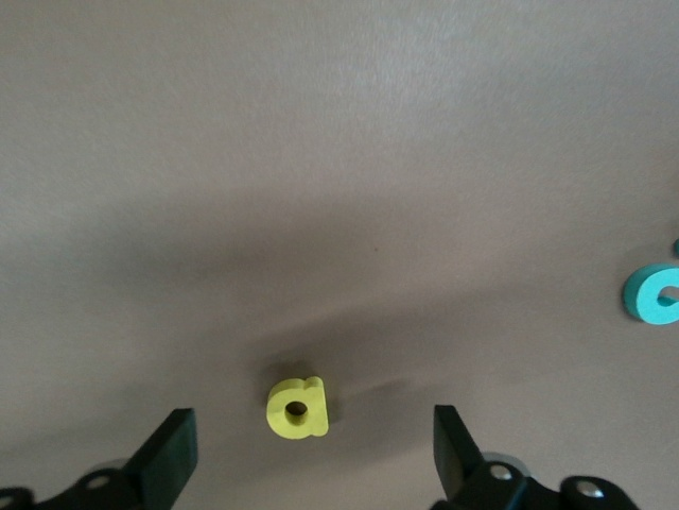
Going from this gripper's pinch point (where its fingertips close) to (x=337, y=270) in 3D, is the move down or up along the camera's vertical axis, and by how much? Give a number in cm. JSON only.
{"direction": "up", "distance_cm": 5.8}

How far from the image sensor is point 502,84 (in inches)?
5.87

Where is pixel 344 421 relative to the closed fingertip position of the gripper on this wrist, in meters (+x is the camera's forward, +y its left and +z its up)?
(0.016, -0.011, -0.009)

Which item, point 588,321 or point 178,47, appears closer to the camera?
point 178,47

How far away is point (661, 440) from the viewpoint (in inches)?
7.59

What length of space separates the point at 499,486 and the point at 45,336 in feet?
0.56

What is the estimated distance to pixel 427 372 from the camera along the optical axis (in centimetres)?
17.7

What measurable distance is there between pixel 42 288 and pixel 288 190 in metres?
0.10

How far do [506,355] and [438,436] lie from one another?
0.06 metres

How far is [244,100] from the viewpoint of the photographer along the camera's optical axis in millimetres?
145

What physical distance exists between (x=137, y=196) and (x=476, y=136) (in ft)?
0.42

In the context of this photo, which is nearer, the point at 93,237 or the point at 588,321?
the point at 93,237

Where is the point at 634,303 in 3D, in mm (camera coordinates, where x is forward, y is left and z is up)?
(168, -120, -18)

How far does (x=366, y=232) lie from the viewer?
160 mm

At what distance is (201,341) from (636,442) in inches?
8.06

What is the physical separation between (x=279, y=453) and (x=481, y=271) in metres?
0.12

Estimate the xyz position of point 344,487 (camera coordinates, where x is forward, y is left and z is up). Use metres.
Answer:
(0.189, -0.001, -0.105)

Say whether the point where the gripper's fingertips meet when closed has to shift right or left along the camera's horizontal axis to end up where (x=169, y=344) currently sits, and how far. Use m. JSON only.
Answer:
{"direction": "left", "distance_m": 0.060}

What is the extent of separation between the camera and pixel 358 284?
0.17 m

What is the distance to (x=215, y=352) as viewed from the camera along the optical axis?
169 mm

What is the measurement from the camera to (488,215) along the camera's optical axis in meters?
0.16

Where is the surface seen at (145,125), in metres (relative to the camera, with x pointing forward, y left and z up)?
(0.146, 0.070, 0.048)

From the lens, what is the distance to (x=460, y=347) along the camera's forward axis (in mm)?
175

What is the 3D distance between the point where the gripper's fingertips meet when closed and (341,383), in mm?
18
